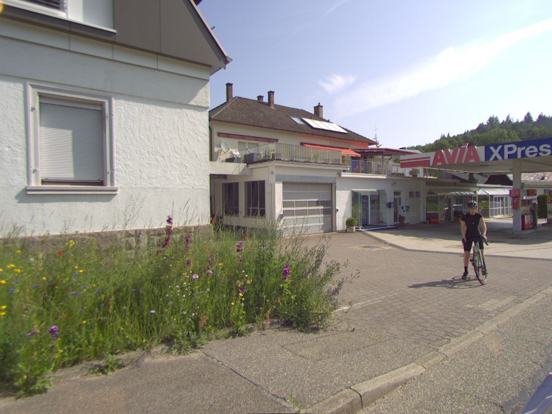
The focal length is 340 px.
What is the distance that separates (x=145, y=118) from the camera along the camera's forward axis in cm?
697

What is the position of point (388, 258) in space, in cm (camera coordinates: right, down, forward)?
(378, 167, 1141)

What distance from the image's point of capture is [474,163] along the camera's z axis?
25.6 m

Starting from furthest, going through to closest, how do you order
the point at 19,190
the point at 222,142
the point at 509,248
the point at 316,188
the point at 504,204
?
the point at 504,204 > the point at 222,142 > the point at 316,188 > the point at 509,248 > the point at 19,190

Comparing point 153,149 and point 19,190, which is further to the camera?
point 153,149

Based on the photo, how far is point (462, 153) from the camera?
71.1 ft

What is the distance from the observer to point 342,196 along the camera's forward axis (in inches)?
864

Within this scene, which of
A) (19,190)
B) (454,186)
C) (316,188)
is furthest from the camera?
(454,186)

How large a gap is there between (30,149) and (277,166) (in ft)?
43.9

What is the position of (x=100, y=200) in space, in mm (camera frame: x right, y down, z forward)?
(-3276, -120, 6494)

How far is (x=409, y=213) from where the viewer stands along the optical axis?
88.8 feet

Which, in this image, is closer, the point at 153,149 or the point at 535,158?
the point at 153,149

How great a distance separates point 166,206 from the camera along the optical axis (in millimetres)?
7230

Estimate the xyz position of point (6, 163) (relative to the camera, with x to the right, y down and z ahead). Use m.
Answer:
(-4.40, -0.69, 5.71)

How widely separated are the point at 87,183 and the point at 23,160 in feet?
3.25

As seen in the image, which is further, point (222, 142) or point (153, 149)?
point (222, 142)

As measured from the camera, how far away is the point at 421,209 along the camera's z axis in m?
28.3

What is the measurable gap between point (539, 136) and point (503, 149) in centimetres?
188

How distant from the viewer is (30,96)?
5.87 meters

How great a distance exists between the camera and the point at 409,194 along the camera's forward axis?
2708 cm

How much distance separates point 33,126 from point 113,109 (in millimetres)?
1317

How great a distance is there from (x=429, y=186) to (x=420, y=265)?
2124 cm

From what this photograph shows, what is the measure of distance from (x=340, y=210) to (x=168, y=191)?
626 inches
